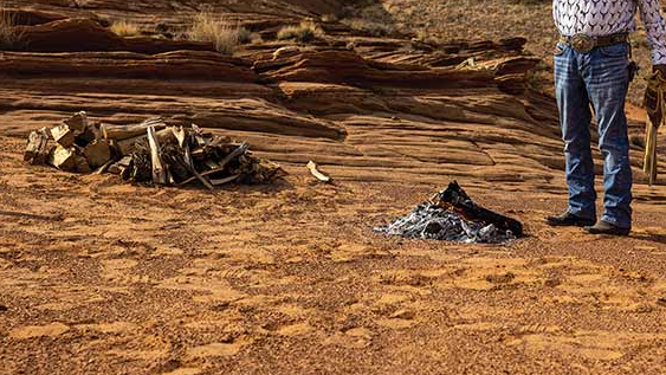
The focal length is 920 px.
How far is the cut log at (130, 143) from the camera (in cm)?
848.4
